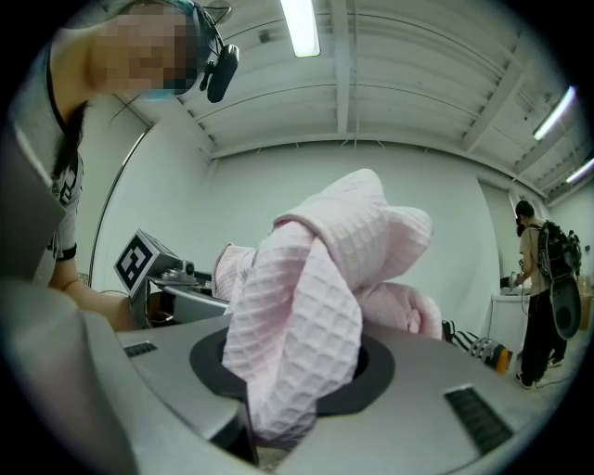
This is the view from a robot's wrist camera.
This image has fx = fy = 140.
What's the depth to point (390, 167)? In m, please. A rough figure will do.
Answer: 1.28 metres from the camera.
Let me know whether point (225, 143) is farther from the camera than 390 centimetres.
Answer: No.
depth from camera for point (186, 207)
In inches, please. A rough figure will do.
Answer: It's roughly 55 inches from the lens.
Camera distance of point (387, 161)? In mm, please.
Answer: It's 1300 millimetres away.
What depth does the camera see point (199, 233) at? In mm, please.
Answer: I'd say 1489 millimetres.
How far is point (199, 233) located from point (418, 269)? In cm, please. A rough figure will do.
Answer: About 234 centimetres apart.
